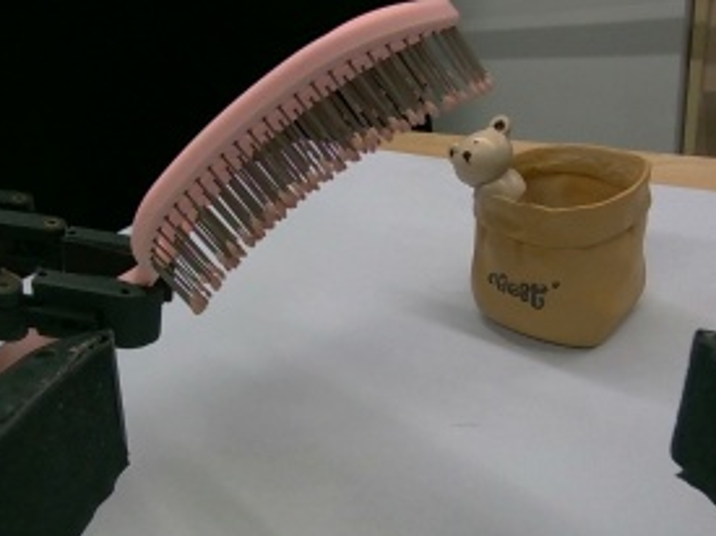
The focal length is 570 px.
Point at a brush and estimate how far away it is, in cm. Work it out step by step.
Position in the image: (389, 68)
Endpoints: (251, 87), (323, 180)
Size in pixels = sqrt((323 - 251)^2 + (180 - 87)^2) = 118 px
True size ≈ 3.2 cm
Depth = focal length * true size / size in pixels = 570 * 3.2 / 118 = 15.5 cm
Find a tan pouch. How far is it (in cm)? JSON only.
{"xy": [558, 248], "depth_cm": 24.6}
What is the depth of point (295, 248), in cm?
44.0
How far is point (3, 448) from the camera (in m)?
0.063
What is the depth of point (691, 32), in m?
1.210
